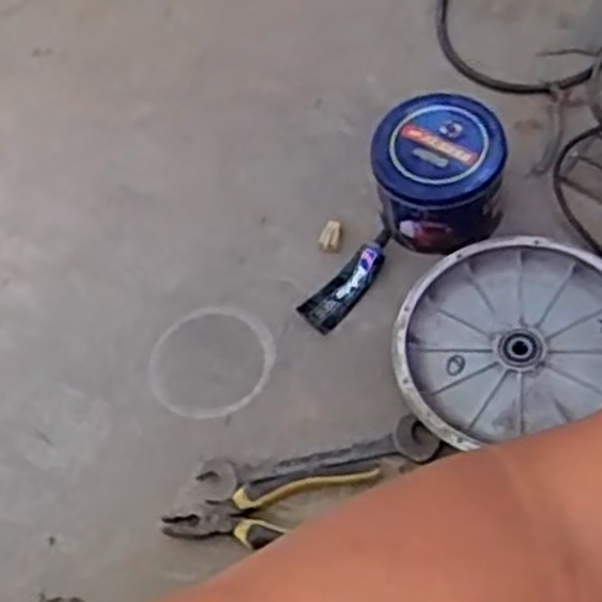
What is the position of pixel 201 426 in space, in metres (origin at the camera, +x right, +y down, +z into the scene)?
(-0.090, 0.113, 0.859)

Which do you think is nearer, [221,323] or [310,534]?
[310,534]

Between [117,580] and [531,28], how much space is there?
67.7 centimetres

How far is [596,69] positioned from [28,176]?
592 millimetres

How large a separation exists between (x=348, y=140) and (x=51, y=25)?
399 millimetres

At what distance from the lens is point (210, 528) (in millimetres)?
801

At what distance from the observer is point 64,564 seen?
2.665 ft

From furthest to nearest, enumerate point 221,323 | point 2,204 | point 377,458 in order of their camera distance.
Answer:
point 2,204 > point 221,323 > point 377,458

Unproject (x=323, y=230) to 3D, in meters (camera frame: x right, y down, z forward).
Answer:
(0.022, -0.068, 0.940)

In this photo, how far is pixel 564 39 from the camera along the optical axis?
97.9 cm

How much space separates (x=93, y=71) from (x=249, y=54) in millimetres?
178

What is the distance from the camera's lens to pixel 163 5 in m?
1.124

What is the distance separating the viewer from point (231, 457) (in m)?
0.838

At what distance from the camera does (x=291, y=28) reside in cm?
107.6

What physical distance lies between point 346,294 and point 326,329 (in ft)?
0.126

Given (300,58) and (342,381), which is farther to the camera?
(300,58)

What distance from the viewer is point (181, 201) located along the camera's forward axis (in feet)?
3.225

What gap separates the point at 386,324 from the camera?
89.2 cm

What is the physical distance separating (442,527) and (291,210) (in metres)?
0.633

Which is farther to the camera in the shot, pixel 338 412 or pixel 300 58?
pixel 300 58

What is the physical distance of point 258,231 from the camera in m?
0.957

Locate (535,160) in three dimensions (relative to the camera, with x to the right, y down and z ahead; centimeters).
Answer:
(22.8, -13.5, 93.2)

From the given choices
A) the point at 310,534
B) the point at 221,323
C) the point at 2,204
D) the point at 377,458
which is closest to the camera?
the point at 310,534
